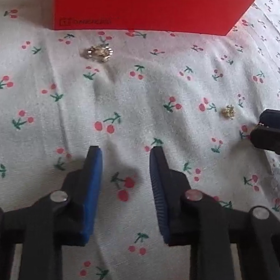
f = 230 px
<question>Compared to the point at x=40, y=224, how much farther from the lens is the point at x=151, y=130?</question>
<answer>8.1cm.</answer>
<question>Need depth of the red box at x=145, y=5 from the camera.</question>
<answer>14.9cm.</answer>
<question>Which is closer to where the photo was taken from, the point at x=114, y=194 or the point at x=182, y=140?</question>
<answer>The point at x=114, y=194.</answer>
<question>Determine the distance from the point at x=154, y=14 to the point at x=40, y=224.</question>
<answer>16.6cm.</answer>
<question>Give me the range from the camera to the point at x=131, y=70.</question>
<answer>15.5cm.</answer>
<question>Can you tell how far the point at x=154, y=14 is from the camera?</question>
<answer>16.1cm.</answer>
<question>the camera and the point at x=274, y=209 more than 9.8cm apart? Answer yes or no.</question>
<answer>Yes.</answer>
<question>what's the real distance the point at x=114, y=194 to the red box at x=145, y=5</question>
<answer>13.5cm.</answer>
